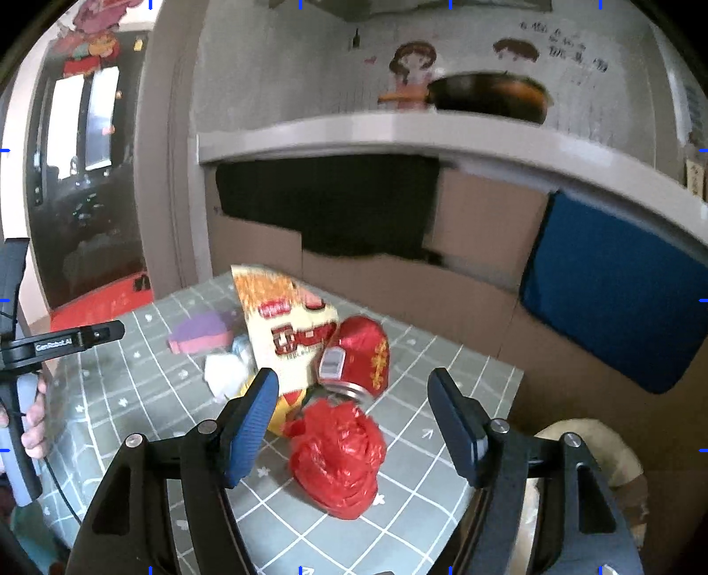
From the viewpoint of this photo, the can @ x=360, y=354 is 0.303 m away.
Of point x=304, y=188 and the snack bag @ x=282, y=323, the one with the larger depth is point x=304, y=188.
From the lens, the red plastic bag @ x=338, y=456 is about 0.172 m away.
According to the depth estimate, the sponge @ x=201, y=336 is 0.345 m from the camera.
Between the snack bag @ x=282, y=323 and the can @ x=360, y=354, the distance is 0.101 m.
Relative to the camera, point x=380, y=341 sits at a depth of 0.325 m.
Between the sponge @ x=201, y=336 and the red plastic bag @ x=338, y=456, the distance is 0.276 m.
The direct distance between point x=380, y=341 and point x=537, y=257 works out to 0.239 m.
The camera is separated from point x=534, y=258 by 0.302 m.
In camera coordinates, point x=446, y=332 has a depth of 0.435 m.
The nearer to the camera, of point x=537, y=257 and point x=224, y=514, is point x=224, y=514.
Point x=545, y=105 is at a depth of 0.376 m.
